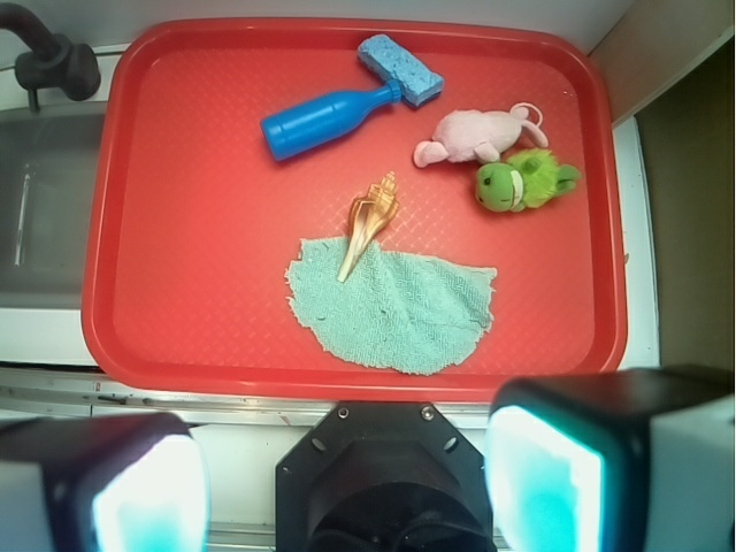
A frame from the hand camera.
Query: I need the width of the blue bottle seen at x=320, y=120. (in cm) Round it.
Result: 3cm
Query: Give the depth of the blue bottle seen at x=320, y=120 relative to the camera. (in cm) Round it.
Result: 27cm
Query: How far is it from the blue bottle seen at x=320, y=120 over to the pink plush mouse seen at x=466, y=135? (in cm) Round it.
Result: 10cm
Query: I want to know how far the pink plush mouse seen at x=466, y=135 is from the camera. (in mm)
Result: 264mm
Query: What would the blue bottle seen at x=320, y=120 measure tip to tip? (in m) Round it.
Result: 0.11m
